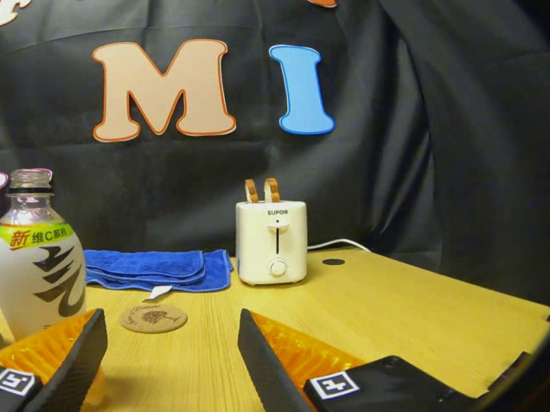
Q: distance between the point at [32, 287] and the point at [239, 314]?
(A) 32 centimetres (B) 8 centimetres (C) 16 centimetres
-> (A)
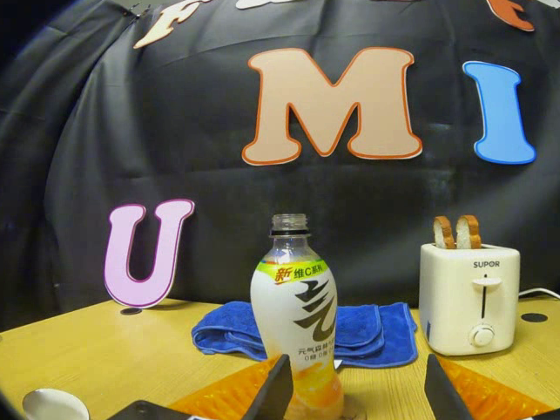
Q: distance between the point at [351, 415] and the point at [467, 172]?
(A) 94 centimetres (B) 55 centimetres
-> (B)
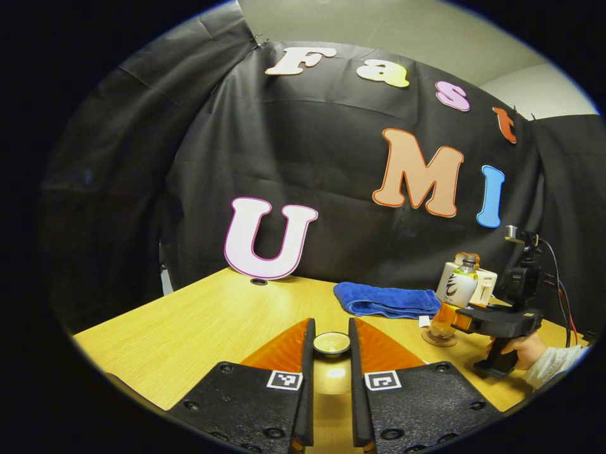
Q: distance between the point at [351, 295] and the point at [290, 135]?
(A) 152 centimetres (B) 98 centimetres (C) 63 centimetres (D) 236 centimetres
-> (C)
